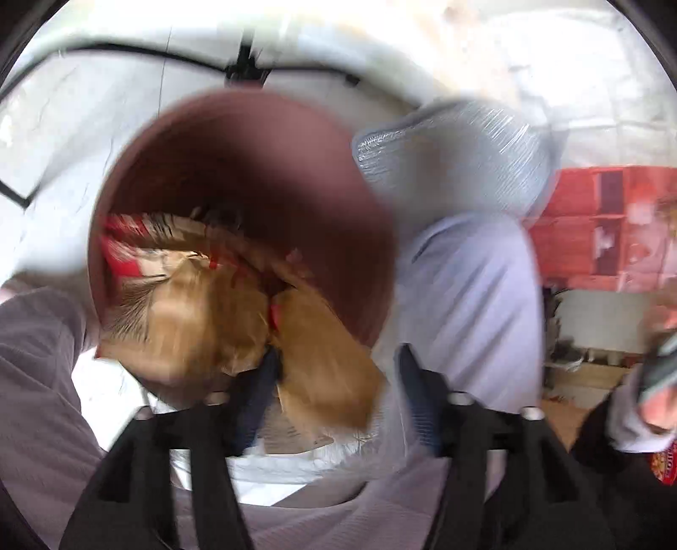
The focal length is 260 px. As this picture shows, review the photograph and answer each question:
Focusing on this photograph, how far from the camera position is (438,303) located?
0.267m

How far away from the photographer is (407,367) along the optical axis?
9.8cm

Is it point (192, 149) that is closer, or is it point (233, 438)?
point (233, 438)

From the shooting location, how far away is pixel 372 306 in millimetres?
267

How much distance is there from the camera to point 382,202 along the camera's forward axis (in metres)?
0.260

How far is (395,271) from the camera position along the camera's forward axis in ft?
0.858

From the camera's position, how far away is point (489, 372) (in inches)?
8.12

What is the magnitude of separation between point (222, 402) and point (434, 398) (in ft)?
0.228

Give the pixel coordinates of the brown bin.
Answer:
(237, 177)

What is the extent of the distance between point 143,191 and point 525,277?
1.225 ft

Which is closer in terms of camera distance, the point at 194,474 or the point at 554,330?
the point at 194,474

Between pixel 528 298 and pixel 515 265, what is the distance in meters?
0.041

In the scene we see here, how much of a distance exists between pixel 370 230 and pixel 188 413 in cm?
23.8

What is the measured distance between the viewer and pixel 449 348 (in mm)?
234

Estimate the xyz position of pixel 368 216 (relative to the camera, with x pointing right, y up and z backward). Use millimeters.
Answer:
(33, 67, -261)

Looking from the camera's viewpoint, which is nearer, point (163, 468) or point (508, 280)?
point (163, 468)

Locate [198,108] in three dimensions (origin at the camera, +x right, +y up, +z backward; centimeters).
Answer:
(-8.9, 11.1, -12.2)

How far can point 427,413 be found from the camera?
0.250 ft
